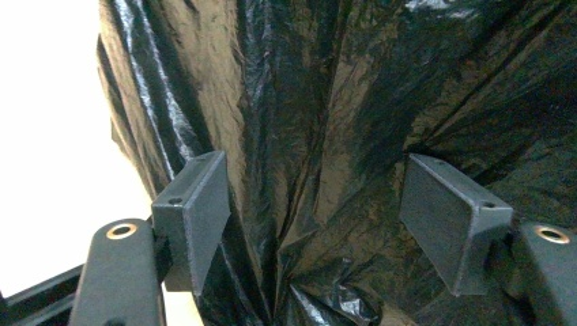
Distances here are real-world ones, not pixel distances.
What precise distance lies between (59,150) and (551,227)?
0.259 metres

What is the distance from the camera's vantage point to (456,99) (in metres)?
0.091

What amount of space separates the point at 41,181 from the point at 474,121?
236 millimetres

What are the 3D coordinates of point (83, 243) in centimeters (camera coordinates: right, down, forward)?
(-12.1, 4.8, 17.4)

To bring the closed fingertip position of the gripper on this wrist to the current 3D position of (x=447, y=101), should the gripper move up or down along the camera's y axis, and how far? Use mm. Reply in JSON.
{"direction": "up", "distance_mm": 26}

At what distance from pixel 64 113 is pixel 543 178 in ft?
0.932

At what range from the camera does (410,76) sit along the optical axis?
0.300ft

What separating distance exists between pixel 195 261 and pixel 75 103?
0.224 m

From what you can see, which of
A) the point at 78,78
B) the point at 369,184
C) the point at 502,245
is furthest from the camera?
the point at 78,78

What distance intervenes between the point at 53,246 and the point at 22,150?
0.245 ft

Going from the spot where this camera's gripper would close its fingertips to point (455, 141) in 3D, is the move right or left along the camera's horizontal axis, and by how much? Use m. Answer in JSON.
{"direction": "right", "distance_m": 0.044}

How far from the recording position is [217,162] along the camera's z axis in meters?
0.095

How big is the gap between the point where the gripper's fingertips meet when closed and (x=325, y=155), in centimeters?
1.4

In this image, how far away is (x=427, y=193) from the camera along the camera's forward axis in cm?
8.8

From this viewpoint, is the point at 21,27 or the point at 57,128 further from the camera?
the point at 21,27

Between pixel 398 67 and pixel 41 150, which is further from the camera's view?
pixel 41 150

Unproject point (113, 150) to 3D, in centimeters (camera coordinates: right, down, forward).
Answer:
(-13.0, -0.9, 22.0)

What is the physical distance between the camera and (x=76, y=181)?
19.5 cm

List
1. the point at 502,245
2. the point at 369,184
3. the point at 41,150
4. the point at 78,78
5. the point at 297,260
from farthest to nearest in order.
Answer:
1. the point at 78,78
2. the point at 41,150
3. the point at 297,260
4. the point at 369,184
5. the point at 502,245

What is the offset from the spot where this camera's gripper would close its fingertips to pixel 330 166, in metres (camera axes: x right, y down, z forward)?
(0.007, -0.005, 0.010)

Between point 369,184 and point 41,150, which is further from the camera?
point 41,150

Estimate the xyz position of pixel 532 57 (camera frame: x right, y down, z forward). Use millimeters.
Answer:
(69, -29, 82)

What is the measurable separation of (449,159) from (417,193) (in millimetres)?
18

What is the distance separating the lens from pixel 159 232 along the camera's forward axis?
7.2cm

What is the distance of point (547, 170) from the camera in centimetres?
8.8

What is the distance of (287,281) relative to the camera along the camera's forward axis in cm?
16.4

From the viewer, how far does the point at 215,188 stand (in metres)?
0.093
